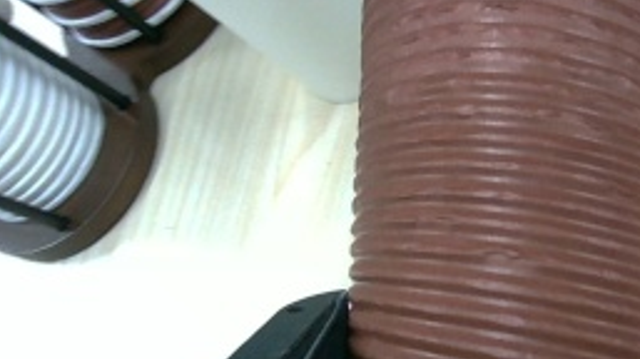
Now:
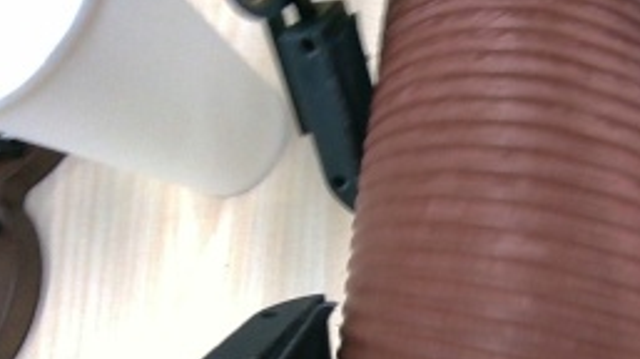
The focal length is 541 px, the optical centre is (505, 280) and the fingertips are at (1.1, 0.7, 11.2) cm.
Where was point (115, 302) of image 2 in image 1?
[218, 185]
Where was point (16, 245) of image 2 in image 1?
[138, 121]
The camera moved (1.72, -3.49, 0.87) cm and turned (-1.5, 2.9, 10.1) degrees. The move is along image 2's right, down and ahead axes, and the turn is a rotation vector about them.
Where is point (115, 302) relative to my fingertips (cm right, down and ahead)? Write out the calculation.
In image 1: (218, 185)
Lens distortion: small
Corrected for the turn = (218, 185) rotated by (1.5, -2.9, -10.1) degrees = (167, 223)
Parallax in y = 223 − 302 = -79 px
Pixels from centre = 223 − 280 = -57 px
Depth = (focal length × move down − pixels from centre × move ahead) / parallax = (541 × (-3.49) − (-57) × 0.87) / (-79) = (-1888.09 − (-49.59)) / (-79) = -1838.5 / (-79) = 23.3 cm
Right of the camera ≈ -17.0 cm
Down from the camera ≈ 1.0 cm
From the fingertips = (right, down, depth) − fingertips = (-17.0, 1.0, 23.3) − (1.1, 0.7, 11.2) = (-18.1, 0.3, 12.1) cm
Between the fingers? no
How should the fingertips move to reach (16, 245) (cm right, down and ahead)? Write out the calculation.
In image 1: (138, 121)
Lens distortion: small
Corrected for the turn = (138, 121) rotated by (1.5, -2.9, -10.1) degrees = (69, 172)
Parallax in y = 172 − 245 = -73 px
Pixels from centre = 172 − 280 = -108 px
Depth = (focal length × move down − pixels from centre × move ahead) / parallax = (541 × (-3.49) − (-108) × 0.87) / (-73) = (-1888.09 − (-93.96)) / (-73) = -1794.13 / (-73) = 24.6 cm
Right of the camera ≈ -22.5 cm
Down from the camera ≈ -1.6 cm
From the fingertips = (right, down, depth) − fingertips = (-22.5, -1.6, 24.6) − (1.1, 0.7, 11.2) = (-23.6, -2.3, 13.4) cm
Between the fingers? no
